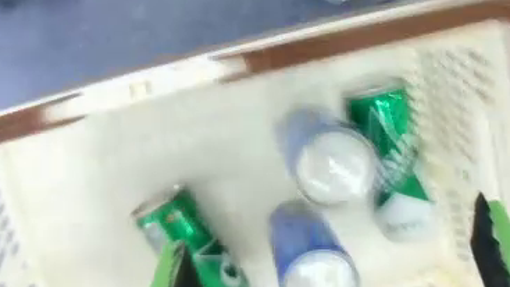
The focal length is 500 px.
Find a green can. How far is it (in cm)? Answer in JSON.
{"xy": [380, 116], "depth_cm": 38.8}
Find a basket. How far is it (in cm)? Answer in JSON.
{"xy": [6, 243], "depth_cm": 35.3}
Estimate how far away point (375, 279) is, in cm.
45.4
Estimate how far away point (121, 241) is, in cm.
41.5
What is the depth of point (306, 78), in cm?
42.2
